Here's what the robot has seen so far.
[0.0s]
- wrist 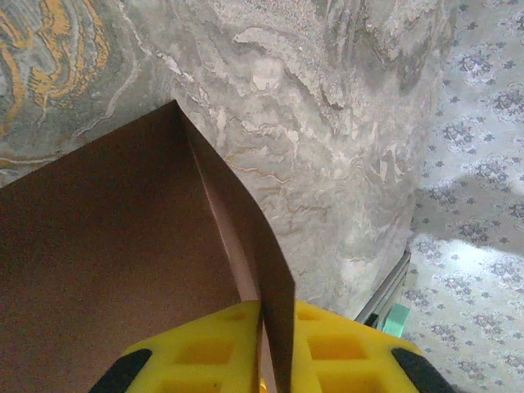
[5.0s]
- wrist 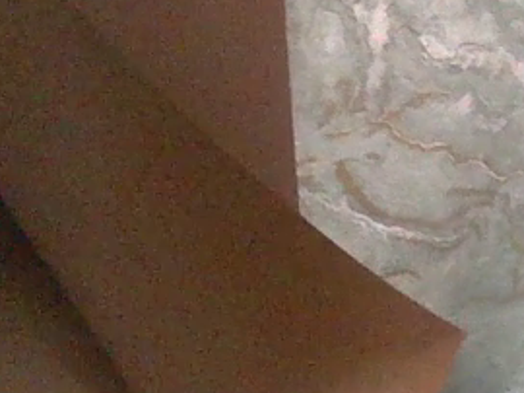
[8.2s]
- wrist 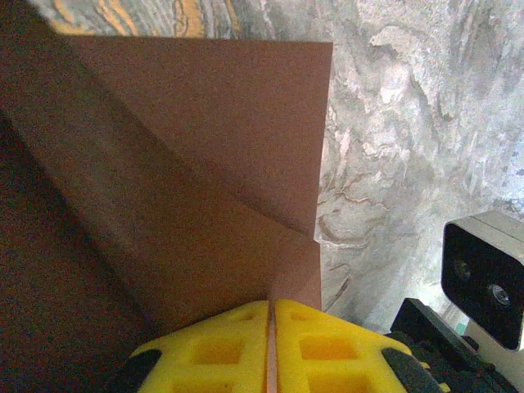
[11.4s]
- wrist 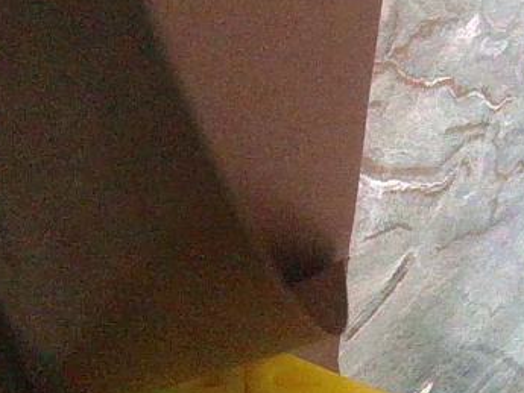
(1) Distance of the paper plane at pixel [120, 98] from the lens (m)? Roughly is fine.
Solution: 0.06 m
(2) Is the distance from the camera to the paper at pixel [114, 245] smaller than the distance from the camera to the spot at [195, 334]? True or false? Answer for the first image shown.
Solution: false
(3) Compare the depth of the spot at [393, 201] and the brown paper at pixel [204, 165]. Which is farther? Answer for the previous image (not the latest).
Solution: the spot at [393, 201]
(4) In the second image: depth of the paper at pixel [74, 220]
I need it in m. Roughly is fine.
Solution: 0.10 m
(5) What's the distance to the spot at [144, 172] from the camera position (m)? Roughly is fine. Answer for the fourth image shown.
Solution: 0.07 m
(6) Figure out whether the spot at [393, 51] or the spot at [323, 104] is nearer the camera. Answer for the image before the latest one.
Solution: the spot at [323, 104]
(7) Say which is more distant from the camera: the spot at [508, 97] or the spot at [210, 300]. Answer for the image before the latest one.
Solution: the spot at [508, 97]
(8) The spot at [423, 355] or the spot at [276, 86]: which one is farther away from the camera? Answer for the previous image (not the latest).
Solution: the spot at [423, 355]
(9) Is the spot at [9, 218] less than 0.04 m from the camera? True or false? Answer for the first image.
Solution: false
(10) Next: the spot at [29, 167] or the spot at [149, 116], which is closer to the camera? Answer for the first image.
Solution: the spot at [29, 167]
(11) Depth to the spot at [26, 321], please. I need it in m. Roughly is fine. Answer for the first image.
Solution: 0.09 m
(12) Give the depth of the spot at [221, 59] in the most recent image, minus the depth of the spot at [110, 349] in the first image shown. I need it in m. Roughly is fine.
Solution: -0.05 m
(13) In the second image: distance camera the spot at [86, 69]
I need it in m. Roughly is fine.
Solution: 0.10 m
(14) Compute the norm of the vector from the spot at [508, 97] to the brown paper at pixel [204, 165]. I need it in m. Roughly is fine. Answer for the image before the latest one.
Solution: 0.36 m
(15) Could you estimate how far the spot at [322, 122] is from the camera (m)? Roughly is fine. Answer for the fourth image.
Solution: 0.09 m
